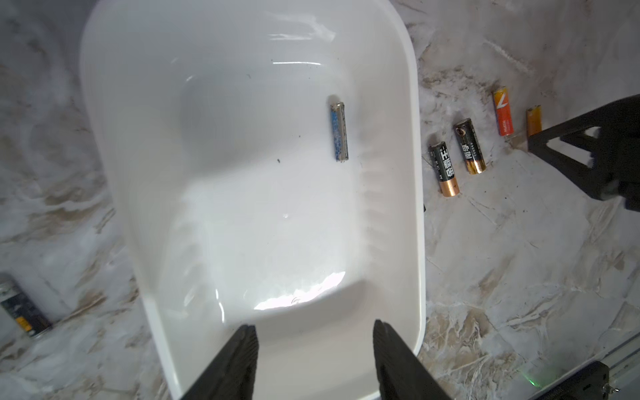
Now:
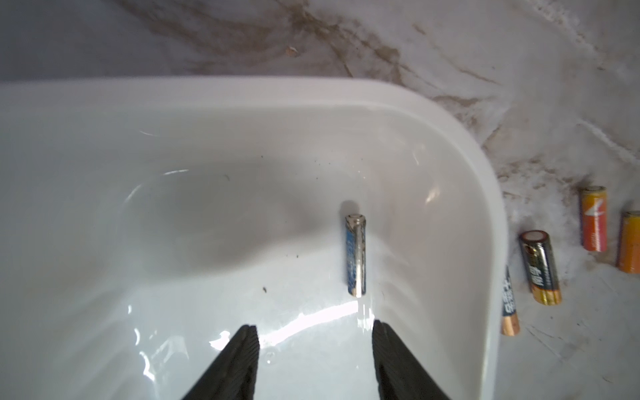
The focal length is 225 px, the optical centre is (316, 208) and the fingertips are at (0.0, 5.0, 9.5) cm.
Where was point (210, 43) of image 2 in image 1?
out of view
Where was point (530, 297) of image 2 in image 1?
[467, 174]
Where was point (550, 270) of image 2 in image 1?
[475, 146]
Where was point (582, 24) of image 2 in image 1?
out of view
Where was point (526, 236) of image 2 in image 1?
[457, 123]
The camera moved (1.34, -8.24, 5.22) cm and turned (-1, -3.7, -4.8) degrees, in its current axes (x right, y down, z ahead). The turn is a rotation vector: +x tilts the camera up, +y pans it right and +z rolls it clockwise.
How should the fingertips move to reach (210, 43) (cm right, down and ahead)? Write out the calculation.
Same point in image 1: out of view, so can't triangulate
Depth: about 10.2 cm
Right of the camera: about -4.8 cm
Down from the camera: about -7.0 cm
From the fingertips = (right, down, depth) - fingertips = (-4.8, -7.0, 10.2) - (0.0, 5.0, 9.5) = (-4.8, -12.0, 0.7) cm
Between the fingers? no
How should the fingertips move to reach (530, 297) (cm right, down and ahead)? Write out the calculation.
Same point in image 1: (467, 174)
Lens distortion: small, but non-square pixels can throw off triangulation
Depth: about 16.3 cm
Right of the camera: about 15.6 cm
Down from the camera: about 6.1 cm
From the fingertips = (right, down, depth) - fingertips = (15.6, 6.1, 16.3) - (0.0, 5.0, 9.5) = (15.6, 1.1, 6.8) cm
Between the fingers? no
